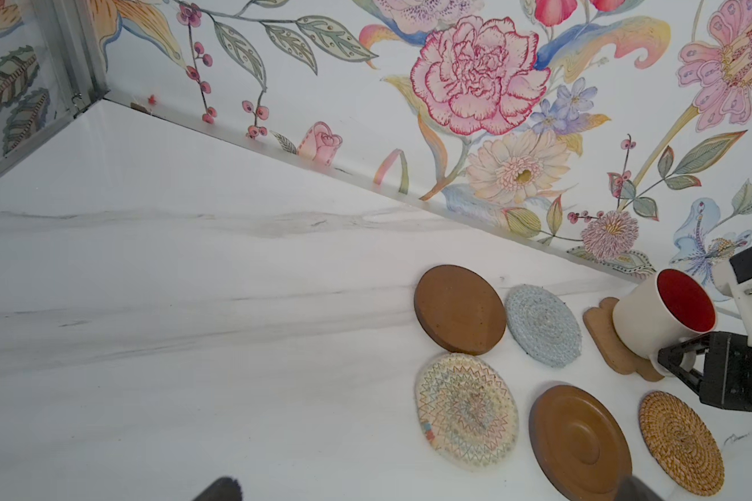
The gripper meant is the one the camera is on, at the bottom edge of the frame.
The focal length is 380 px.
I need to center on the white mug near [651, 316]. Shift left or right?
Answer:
Pretty sure it's right.
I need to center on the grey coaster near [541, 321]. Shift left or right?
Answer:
Pretty sure it's right.
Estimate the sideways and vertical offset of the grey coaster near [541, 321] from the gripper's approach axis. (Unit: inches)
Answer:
Move 5.4 in right and 6.3 in down.
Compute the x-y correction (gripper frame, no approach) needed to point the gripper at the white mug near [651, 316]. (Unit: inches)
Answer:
Go 10.2 in right and 5.7 in down.
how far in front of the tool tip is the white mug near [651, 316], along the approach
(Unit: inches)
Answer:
12.5 in in the pointing direction.
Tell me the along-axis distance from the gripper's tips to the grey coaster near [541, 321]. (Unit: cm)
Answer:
That'd be 32.9 cm.
